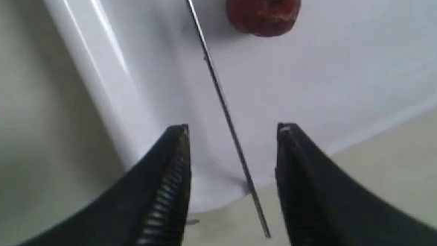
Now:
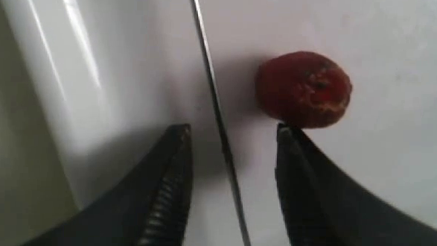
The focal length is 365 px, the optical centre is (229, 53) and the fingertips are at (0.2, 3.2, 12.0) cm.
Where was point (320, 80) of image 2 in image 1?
out of view
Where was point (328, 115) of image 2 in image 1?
[281, 24]
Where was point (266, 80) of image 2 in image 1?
[233, 2]
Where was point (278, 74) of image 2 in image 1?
out of view
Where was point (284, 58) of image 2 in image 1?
out of view
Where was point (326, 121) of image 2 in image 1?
[280, 29]
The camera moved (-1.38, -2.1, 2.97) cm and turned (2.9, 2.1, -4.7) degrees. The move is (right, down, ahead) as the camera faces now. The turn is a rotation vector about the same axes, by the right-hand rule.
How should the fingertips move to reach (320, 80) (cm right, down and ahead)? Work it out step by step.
Same point in image 1: out of view, so can't triangulate
Depth by eye ~ 10.8 cm
Right of the camera = (x - centre x) * depth / focal length = (320 - 229) * 10.8 / 365 = 2.7 cm
Down from the camera = (y - centre y) * depth / focal length = (80 - 53) * 10.8 / 365 = 0.8 cm
Offset = (right, down, depth) - fingertips = (2.7, 0.8, 10.8) - (0.2, 3.2, 12.0) = (2.5, -2.4, -1.2) cm
Between the fingers? no
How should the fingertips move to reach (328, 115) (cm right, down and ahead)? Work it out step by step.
Same point in image 1: (281, 24)
Lens distortion: small
Corrected for the turn = (281, 24) rotated by (-2.9, -2.1, 4.7) degrees = (269, 46)
Shift in y = 46 - 115 = -69 px
Pixels from centre = 46 - 53 = -7 px
Depth = (focal length * move down - pixels from centre * move ahead) / shift = (365 * (-2.1) - (-7) * 2.97) / (-69) = (-766.5 - (-20.79)) / (-69) = -745.71 / (-69) = 10.8 cm
Right of the camera = (x - centre x) * depth / focal length = (328 - 229) * 10.8 / 365 = 2.9 cm
Down from the camera = (y - centre y) * depth / focal length = (115 - 53) * 10.8 / 365 = 1.8 cm
Offset = (right, down, depth) - fingertips = (2.9, 1.8, 10.8) - (0.2, 3.2, 12.0) = (2.7, -1.4, -1.2) cm
Between the fingers? maybe
